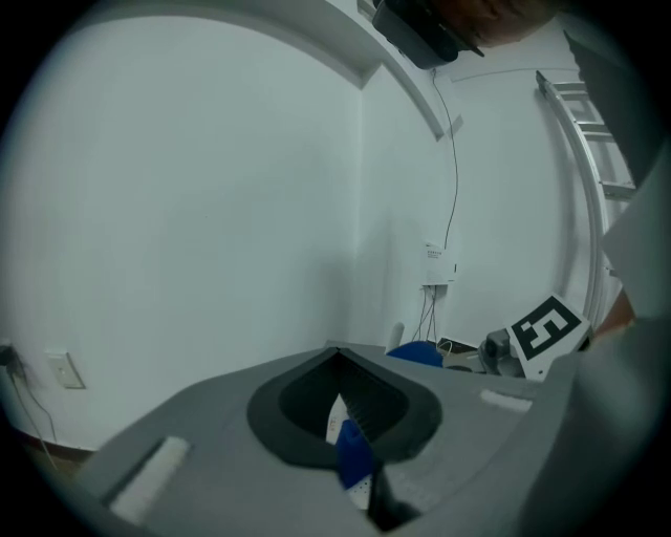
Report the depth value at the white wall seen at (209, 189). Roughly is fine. Looks like 22 cm.
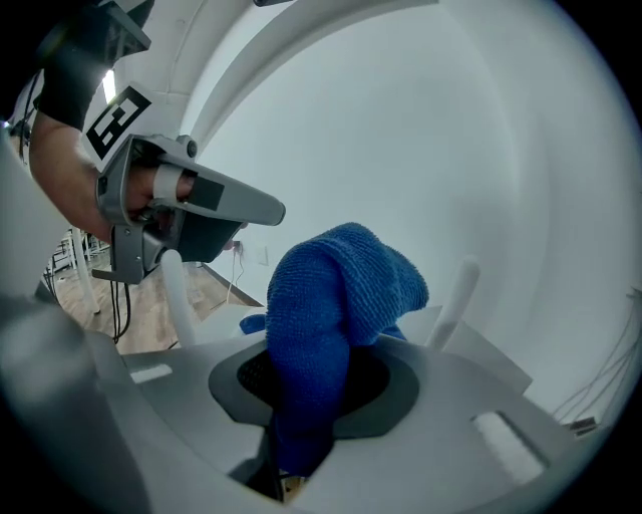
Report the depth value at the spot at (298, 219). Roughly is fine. Looks like 50 cm.
